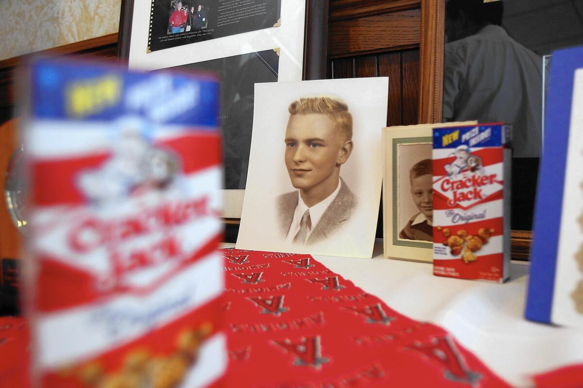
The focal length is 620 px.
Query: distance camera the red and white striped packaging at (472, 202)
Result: about 58.1 cm
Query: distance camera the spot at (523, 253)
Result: about 66.2 cm
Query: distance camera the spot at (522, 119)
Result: about 66.9 cm
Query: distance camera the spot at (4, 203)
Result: about 48.8 cm
